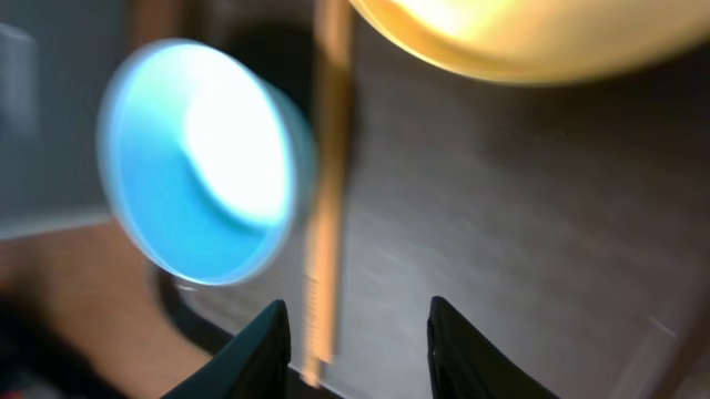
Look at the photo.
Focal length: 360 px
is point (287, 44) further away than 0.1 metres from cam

yes

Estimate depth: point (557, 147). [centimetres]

15.8 centimetres

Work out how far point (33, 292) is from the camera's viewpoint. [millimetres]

346 millimetres

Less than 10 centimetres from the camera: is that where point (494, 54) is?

no

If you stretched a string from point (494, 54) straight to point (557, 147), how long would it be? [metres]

0.049 metres

